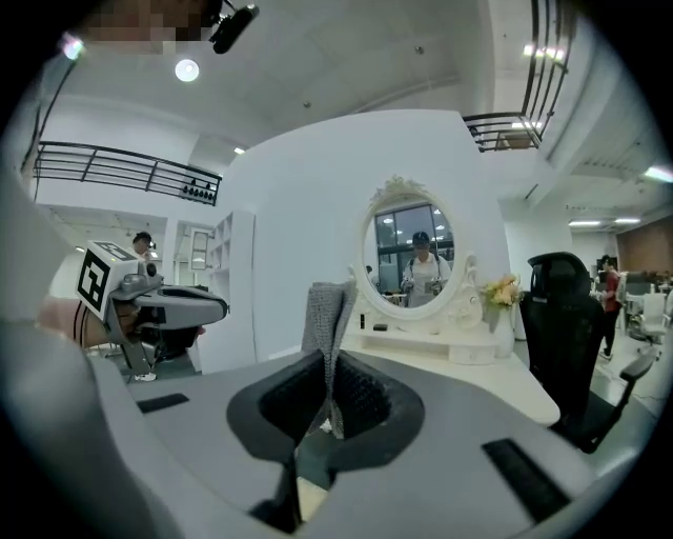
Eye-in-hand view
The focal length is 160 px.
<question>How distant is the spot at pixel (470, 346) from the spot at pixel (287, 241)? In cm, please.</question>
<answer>129.5 cm</answer>
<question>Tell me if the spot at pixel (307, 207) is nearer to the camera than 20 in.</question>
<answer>no</answer>
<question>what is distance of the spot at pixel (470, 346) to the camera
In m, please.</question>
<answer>0.428 m</answer>
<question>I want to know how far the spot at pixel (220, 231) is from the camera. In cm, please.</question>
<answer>187.6 cm</answer>
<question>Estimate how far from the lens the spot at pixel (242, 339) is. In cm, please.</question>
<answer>143.6 cm</answer>
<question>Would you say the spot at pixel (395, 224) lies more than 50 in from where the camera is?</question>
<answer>no</answer>
